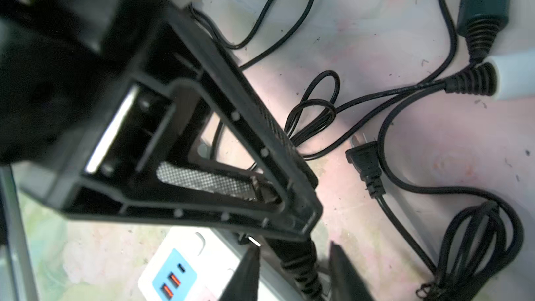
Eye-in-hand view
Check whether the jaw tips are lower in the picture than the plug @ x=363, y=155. yes
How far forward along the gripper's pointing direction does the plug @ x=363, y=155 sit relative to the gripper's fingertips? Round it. 9cm
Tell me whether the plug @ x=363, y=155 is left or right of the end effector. right
